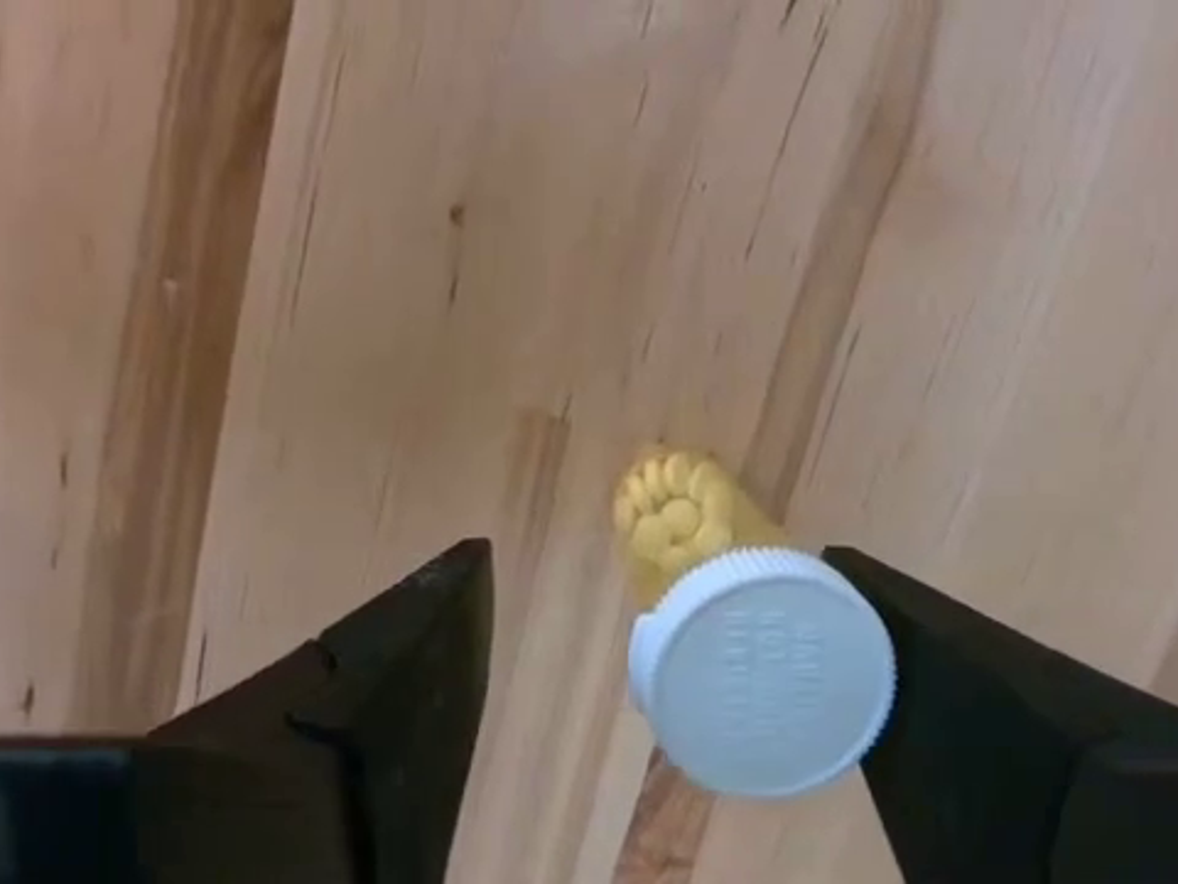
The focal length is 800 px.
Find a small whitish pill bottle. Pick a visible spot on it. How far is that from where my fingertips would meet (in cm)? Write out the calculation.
Where the fingertips would meet: pixel (669, 588), depth ≈ 11.0 cm
Small whitish pill bottle: pixel (762, 651), depth ≈ 8.2 cm
Forward = object depth - fingertip depth = 8.2 - 11.0 = -2.8 cm
Right of the fingertips ≈ 0.7 cm
Down from the fingertips ≈ 0.2 cm
Total distance = √(forward² + right² + down²) = √((-2.8)² + 0.7² + 0.2²) = 2.9 cm
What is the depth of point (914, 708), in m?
0.079
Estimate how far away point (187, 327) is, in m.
0.133
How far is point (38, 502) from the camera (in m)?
0.137
